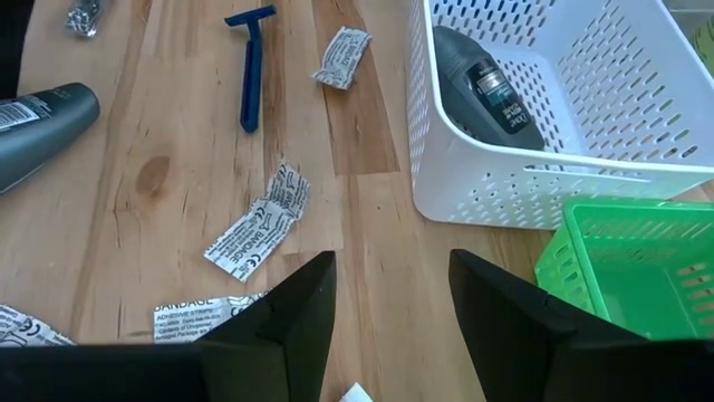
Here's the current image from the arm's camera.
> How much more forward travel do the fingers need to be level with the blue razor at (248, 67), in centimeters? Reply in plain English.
It's 18.3cm.
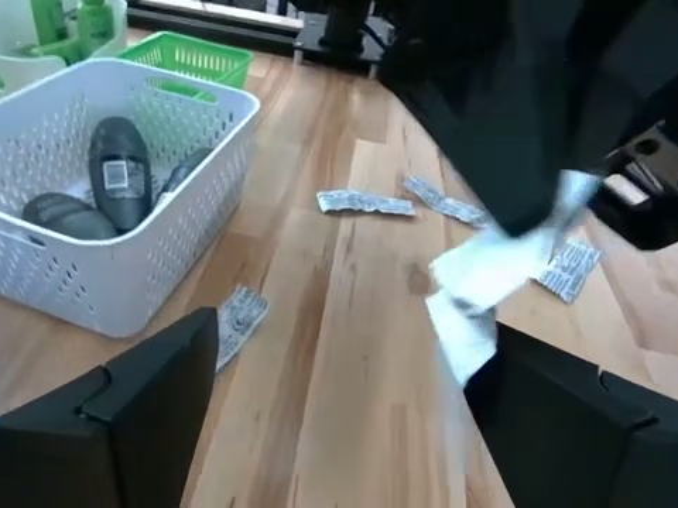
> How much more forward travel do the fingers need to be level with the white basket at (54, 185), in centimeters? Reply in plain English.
It's 25.1cm.
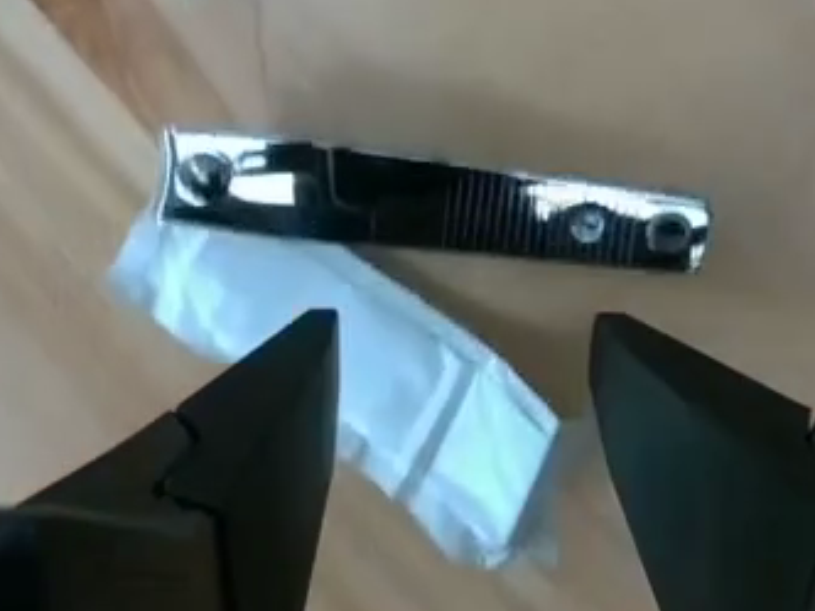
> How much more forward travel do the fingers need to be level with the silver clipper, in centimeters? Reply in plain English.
It's 1.5cm.
